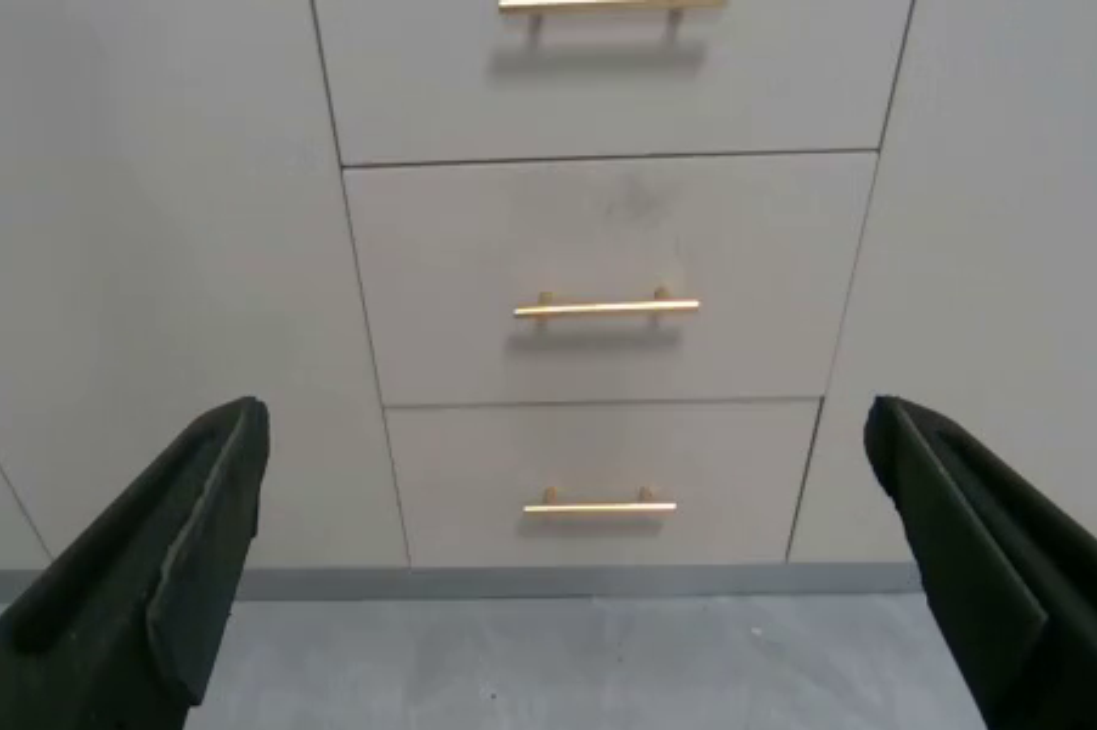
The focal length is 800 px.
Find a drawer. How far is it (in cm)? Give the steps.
Location: (726, 229)
Opposite edges: (363, 286), (847, 275)
Size in pixels = √((847 − 363)² + (286 − 275)²) = 484 px
Physical size ≈ 39.2 cm
Depth = focal length × physical size ÷ size in pixels = 800 × 39.2 ÷ 484 = 64.8 cm
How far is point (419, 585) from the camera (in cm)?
94.3
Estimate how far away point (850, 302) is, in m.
0.651
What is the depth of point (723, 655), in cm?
86.8
